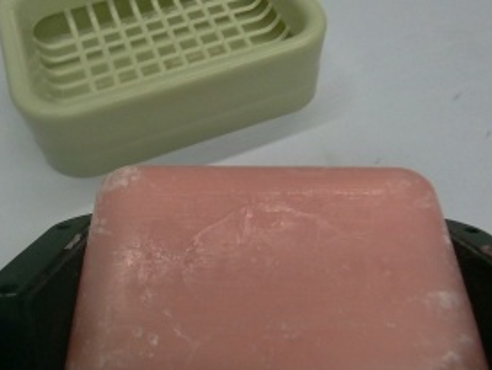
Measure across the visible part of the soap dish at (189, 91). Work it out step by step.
Physical span: about 11.6 cm
Opposite edges: (9, 88), (313, 88)
Apparent span = 313 - 9 = 304 px
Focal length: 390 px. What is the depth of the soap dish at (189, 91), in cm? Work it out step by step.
Distance = focal length * physical span / apparent span = 390 * 11.6 / 304 = 14.9 cm
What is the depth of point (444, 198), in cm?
14.7
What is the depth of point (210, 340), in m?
0.07
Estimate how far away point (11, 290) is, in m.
0.06
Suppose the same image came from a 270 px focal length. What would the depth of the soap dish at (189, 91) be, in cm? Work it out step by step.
Distance = focal length * physical span / apparent span = 270 * 11.6 / 304 = 10.3 cm
